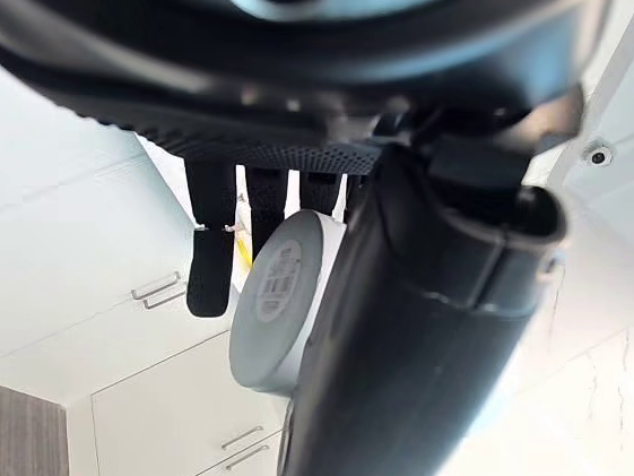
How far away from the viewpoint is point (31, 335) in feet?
3.112

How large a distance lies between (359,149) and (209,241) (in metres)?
0.104

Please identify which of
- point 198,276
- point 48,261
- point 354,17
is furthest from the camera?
point 48,261

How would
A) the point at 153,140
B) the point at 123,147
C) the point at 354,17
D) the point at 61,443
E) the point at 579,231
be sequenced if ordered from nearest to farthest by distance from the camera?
the point at 354,17
the point at 153,140
the point at 123,147
the point at 61,443
the point at 579,231

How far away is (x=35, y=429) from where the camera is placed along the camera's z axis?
42.04 inches

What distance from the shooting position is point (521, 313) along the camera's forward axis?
1.93 inches

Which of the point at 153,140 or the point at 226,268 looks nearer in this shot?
the point at 153,140

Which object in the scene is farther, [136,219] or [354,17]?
[136,219]

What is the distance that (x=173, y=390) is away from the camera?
1.244 metres

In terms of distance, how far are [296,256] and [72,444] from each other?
1.551 metres

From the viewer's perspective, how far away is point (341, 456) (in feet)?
0.204

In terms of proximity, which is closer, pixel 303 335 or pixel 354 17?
pixel 354 17

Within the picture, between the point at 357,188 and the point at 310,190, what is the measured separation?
0.098ft

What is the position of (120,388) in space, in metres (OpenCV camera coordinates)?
(-0.736, 0.563, 1.290)

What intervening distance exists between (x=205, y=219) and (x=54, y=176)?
71.0 centimetres

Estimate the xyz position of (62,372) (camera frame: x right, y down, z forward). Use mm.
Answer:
(-821, 435, 1119)

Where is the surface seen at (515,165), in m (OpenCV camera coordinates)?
(0.029, -0.010, 0.049)

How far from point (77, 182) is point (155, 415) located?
888 mm

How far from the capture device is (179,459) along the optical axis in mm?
1104

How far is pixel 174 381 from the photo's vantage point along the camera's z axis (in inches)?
49.63

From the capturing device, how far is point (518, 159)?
4.9 cm

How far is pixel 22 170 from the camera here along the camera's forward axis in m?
0.654

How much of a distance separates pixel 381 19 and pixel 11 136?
2.599 feet
